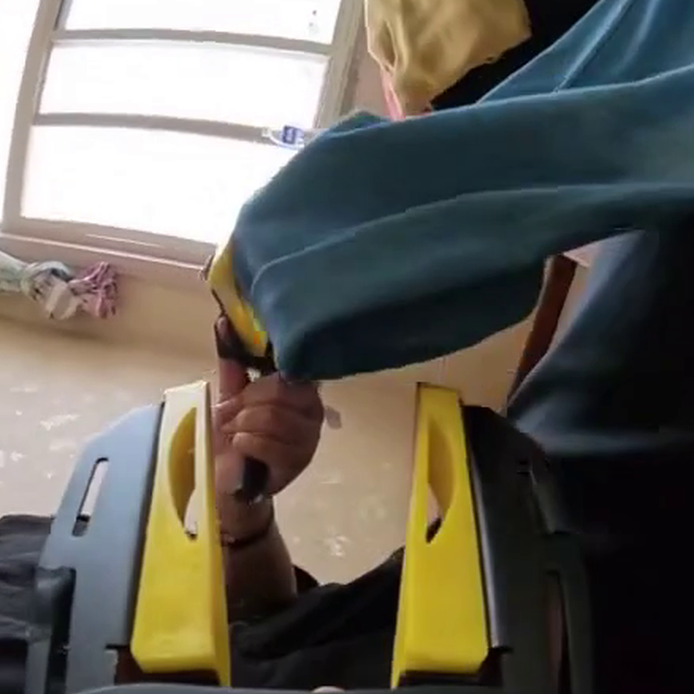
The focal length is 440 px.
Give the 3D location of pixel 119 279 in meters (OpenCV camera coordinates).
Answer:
(-0.805, -0.256, 1.449)

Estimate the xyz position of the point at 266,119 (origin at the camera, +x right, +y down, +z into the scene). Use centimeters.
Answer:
(-27.2, -82.9, 149.0)

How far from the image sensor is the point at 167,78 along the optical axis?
1.45 meters

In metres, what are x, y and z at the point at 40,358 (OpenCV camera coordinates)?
(-0.982, 0.017, 1.213)

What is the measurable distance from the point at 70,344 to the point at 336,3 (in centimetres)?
156.7

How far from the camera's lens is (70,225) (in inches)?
61.61

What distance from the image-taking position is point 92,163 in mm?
1529

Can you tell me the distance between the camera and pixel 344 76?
52.68 inches

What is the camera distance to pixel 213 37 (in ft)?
4.57

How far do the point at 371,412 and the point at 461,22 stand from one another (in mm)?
1263

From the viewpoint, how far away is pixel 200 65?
1.44 meters

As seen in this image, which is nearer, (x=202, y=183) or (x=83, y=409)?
(x=83, y=409)

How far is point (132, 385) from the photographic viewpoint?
1.21 m

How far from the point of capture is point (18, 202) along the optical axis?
1.56m

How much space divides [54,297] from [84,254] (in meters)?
0.20

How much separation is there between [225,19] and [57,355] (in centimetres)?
136.8

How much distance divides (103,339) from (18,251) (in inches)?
20.77

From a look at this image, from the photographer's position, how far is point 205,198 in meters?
1.56

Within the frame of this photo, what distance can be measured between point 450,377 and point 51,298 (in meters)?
1.47

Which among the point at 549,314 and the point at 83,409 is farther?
the point at 549,314

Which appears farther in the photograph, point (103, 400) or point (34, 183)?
point (34, 183)
